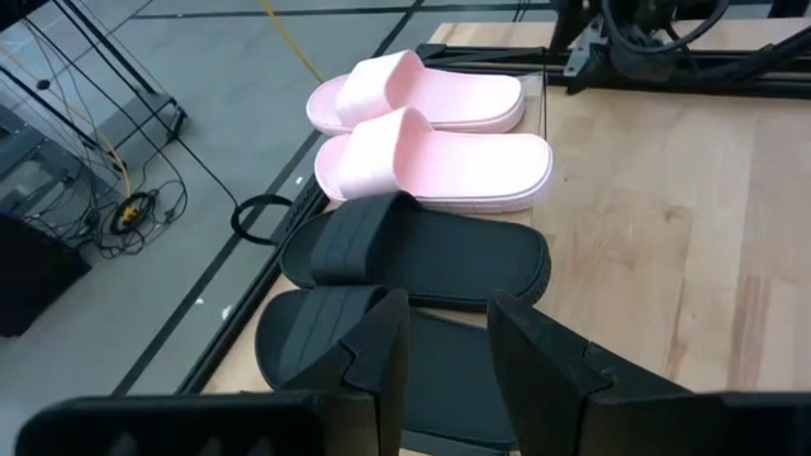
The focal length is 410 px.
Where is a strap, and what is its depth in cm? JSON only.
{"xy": [350, 241], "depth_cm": 33.0}
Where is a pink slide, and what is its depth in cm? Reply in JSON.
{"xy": [469, 172], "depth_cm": 38.3}
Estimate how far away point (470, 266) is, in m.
0.323
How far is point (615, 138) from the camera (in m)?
0.589
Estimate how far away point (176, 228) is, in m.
2.085
